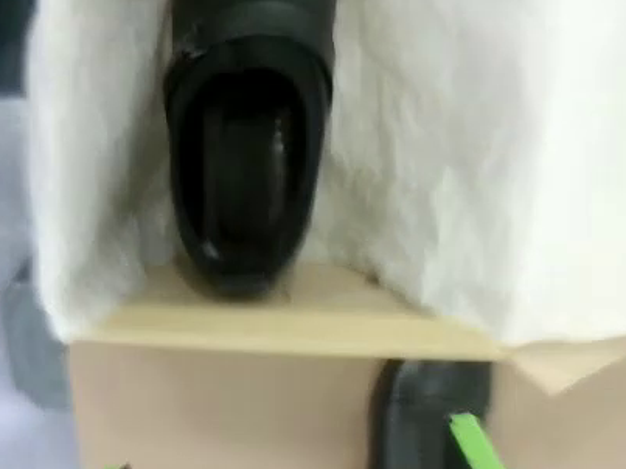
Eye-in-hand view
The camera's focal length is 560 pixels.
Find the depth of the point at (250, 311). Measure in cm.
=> 26.3 cm
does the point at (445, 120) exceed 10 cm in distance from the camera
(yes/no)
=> yes
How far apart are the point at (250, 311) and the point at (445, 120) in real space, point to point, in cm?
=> 12.8 cm
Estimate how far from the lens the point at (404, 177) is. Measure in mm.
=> 263 mm
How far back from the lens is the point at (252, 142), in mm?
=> 248 mm
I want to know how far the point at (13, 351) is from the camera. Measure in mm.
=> 862 mm
